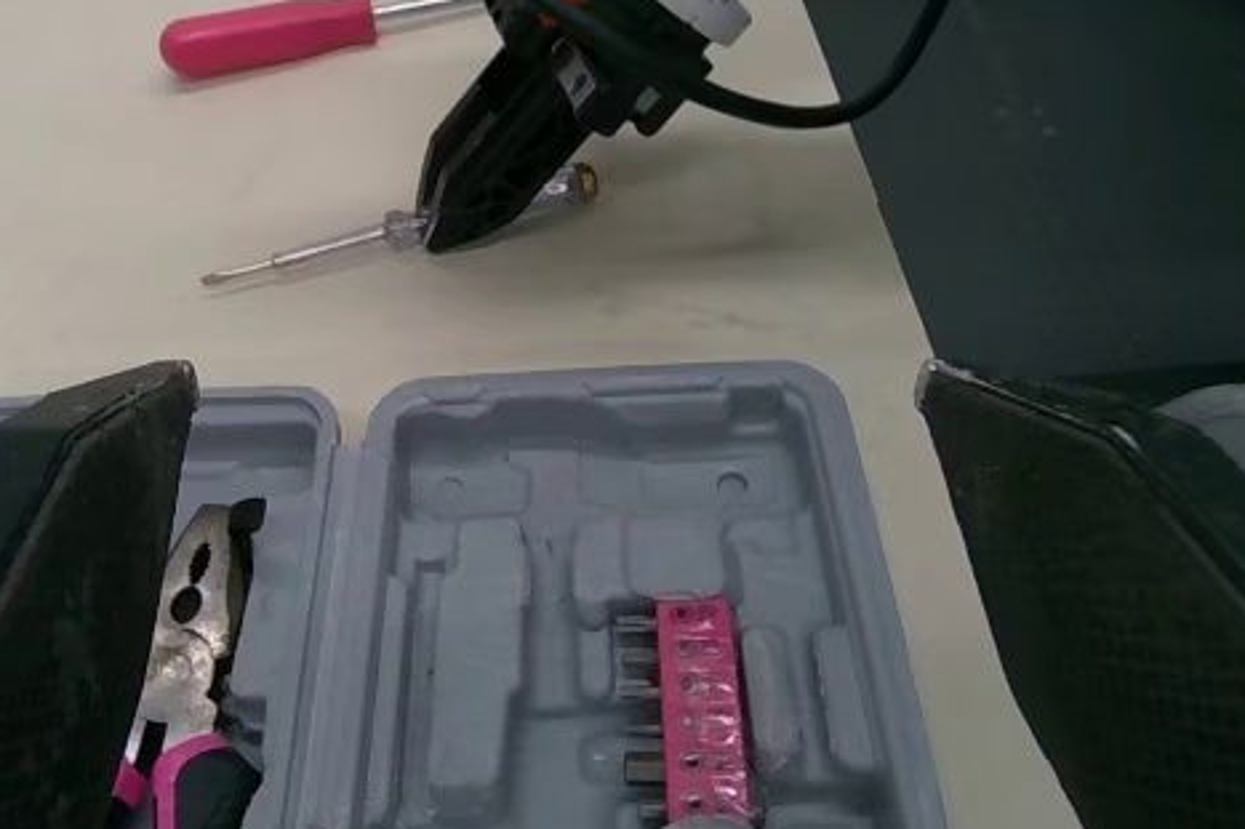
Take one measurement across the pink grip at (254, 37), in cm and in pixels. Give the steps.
True span ≈ 8.2 cm
Edges: (161, 53), (371, 19)
Span in pixels = √((371 - 161)² + (53 - 19)²) = 213 px
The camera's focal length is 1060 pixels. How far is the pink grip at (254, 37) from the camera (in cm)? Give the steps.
Depth = focal length × true span / span in pixels = 1060 × 8.2 / 213 = 40.8 cm
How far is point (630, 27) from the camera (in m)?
0.27
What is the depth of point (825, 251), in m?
0.31
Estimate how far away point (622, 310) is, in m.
0.30
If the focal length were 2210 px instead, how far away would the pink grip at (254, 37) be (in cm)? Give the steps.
Depth = focal length × true span / span in pixels = 2210 × 8.2 / 213 = 85.1 cm
